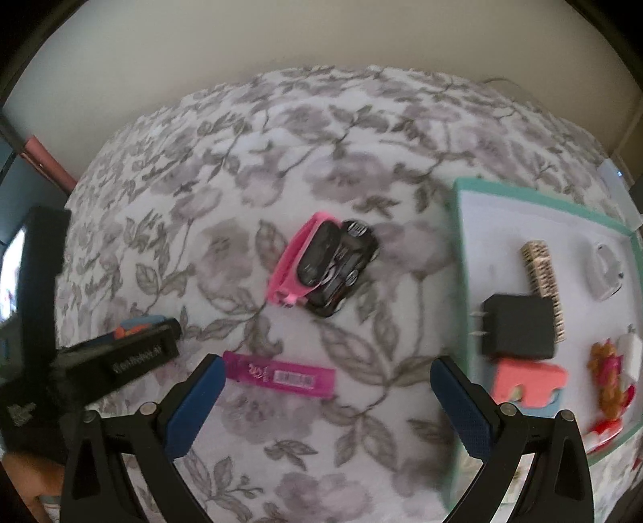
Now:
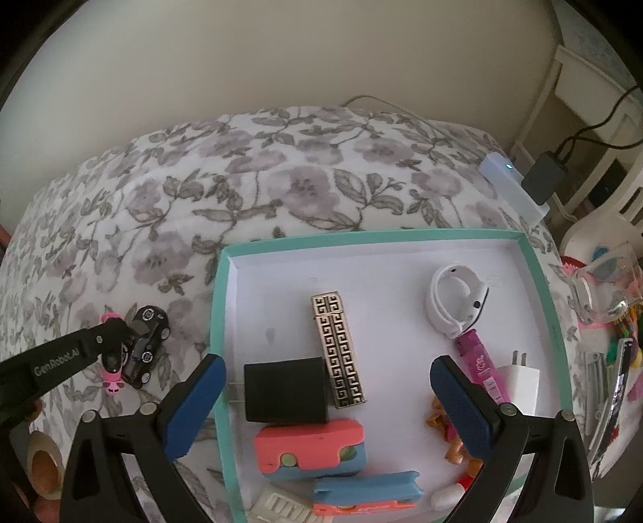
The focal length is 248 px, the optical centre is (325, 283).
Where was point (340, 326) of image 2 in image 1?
[550, 271]
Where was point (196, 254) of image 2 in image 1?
[399, 181]
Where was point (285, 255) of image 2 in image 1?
[499, 201]
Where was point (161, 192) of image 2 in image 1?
[330, 117]
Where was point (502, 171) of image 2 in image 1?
[616, 177]
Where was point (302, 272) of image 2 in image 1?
[509, 220]
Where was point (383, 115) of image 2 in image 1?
[522, 101]
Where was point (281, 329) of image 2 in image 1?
[500, 267]
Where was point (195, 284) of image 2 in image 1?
[404, 210]
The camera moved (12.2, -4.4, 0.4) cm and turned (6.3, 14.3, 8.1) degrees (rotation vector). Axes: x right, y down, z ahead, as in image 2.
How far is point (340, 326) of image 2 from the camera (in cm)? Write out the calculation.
Match in image 1: (550, 271)
Lens distortion: too large to triangulate
Depth by eye ~ 16.6 cm
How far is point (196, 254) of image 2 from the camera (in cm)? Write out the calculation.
Match in image 1: (399, 181)
Lens distortion: too large to triangulate
Depth by eye ~ 20.8 cm
